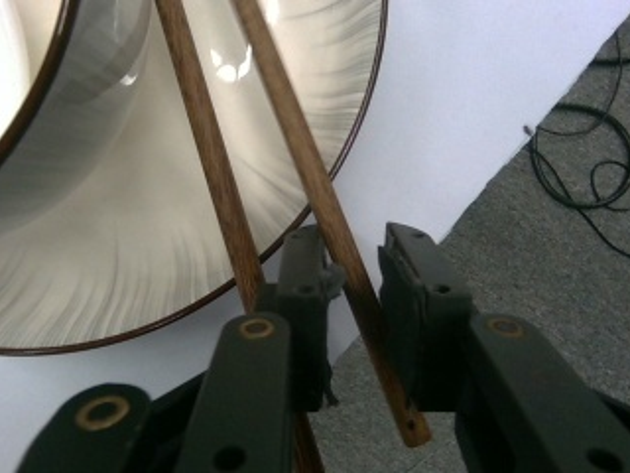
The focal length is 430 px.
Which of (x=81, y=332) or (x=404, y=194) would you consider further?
(x=404, y=194)

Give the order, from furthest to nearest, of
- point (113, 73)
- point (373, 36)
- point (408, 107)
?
point (408, 107) > point (373, 36) > point (113, 73)

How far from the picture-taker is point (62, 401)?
14.3 centimetres

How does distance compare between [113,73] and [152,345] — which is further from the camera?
[152,345]

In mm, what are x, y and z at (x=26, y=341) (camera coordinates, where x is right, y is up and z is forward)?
(-75, -27, 111)

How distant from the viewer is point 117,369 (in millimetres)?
143

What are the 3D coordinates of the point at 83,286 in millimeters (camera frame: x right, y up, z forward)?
(-67, -15, 125)

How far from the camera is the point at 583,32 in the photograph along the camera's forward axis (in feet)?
0.455

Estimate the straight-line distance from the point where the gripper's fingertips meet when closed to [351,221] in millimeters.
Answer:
30

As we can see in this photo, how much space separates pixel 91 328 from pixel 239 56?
0.286 feet

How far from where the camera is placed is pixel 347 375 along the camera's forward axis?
31.47 inches

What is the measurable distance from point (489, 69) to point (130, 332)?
5.26 inches

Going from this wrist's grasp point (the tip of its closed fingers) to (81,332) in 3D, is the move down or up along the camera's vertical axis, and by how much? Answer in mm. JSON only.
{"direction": "down", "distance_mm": 19}

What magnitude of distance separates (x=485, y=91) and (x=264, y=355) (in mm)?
117

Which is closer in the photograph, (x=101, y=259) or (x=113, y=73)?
(x=113, y=73)

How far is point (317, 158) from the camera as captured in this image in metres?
0.096

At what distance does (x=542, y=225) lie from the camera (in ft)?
2.592

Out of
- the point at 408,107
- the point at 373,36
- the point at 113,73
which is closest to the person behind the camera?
the point at 113,73

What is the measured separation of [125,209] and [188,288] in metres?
0.035

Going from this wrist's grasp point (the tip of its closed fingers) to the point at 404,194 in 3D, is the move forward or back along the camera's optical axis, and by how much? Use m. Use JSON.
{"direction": "forward", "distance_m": 0.027}

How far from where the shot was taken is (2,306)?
0.119 meters

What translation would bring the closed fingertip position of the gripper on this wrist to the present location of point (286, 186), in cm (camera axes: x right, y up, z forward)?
(-1.8, 2.1, 1.2)

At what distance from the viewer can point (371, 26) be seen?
0.369 feet

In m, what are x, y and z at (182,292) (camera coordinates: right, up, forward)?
(-0.036, -0.015, 0.117)

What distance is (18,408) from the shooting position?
0.143 m

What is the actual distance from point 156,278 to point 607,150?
35.39 inches

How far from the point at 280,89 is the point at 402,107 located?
56 millimetres
